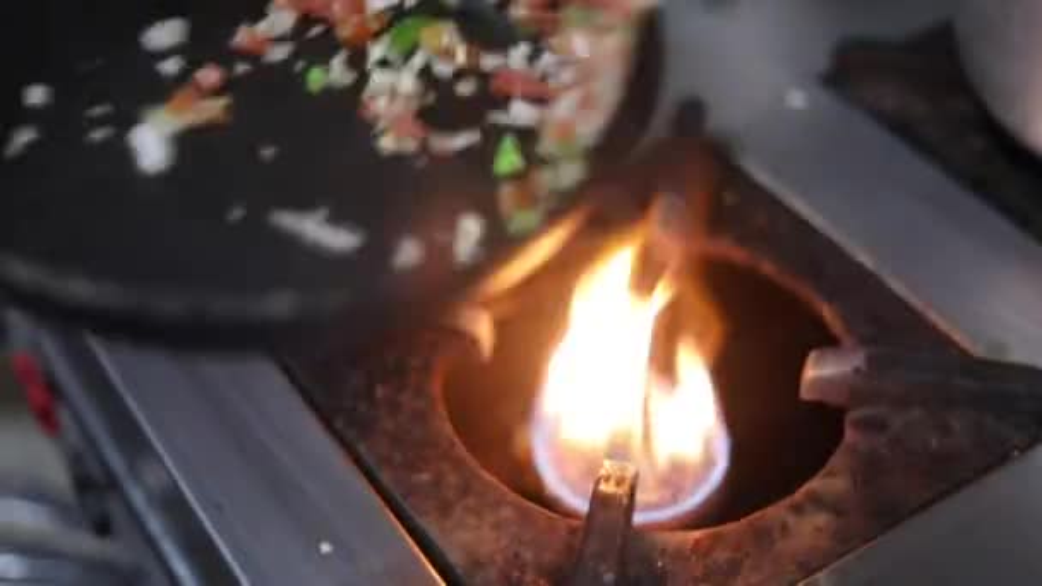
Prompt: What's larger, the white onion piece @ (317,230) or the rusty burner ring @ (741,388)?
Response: The rusty burner ring

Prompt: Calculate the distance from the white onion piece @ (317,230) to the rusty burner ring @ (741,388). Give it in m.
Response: 0.192 metres

